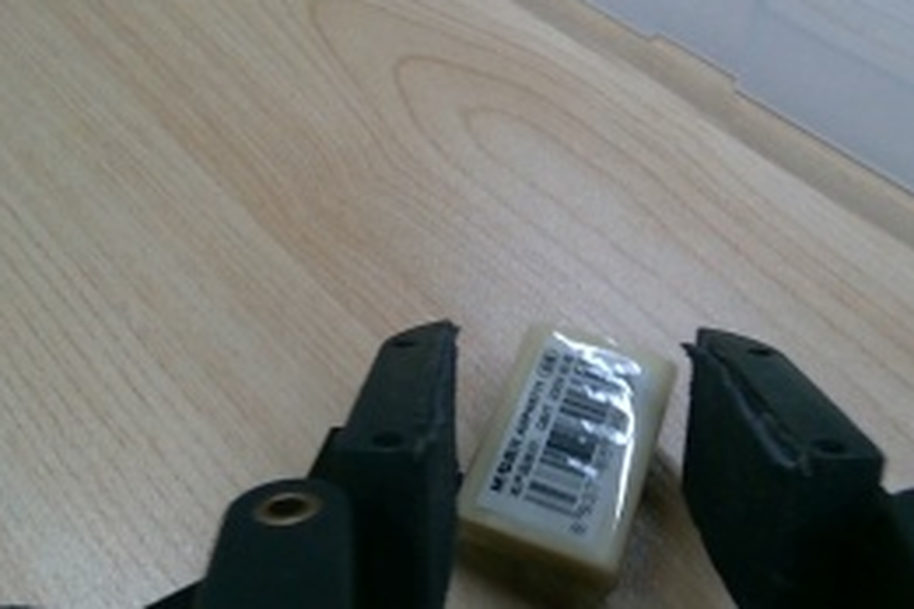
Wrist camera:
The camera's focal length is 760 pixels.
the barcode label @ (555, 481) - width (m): 0.014
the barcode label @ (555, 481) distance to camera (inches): 3.7
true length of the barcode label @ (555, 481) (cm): 2.4
